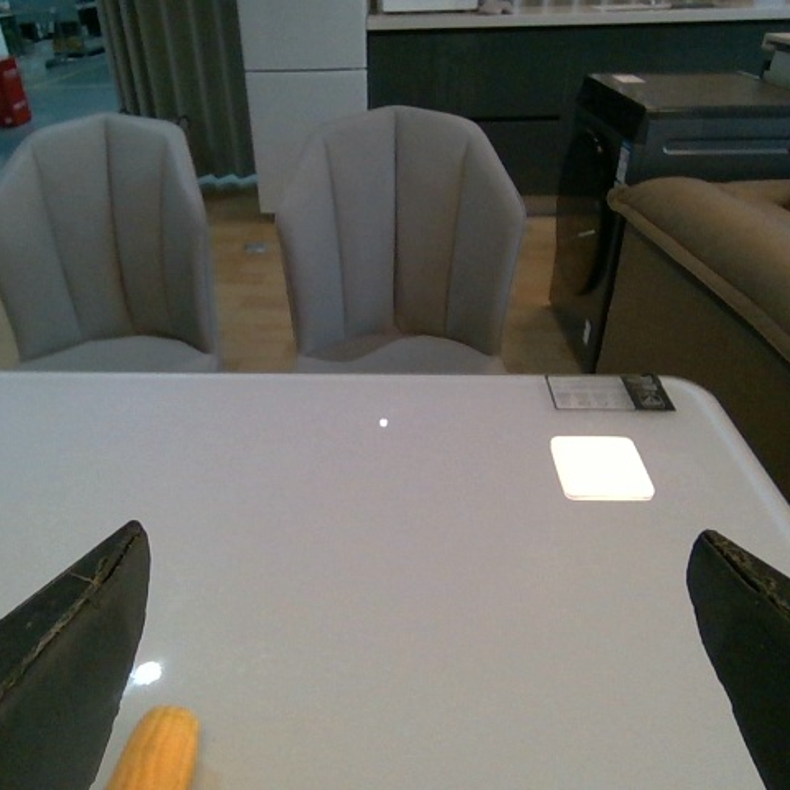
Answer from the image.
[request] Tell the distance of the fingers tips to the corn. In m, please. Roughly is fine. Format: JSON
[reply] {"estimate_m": 0.35}
